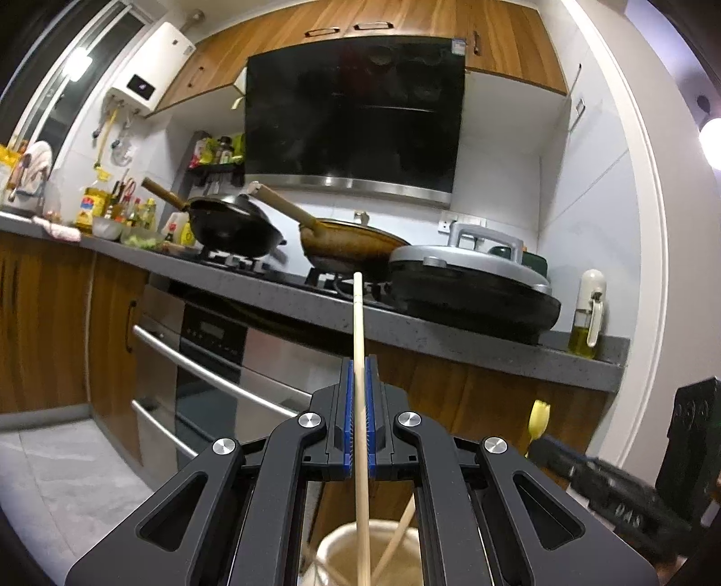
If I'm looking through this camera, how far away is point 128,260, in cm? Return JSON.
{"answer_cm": 55.8}
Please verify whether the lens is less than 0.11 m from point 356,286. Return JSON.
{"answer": false}
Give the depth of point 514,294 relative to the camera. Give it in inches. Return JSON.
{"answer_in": 12.3}
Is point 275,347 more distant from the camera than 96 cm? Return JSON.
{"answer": false}
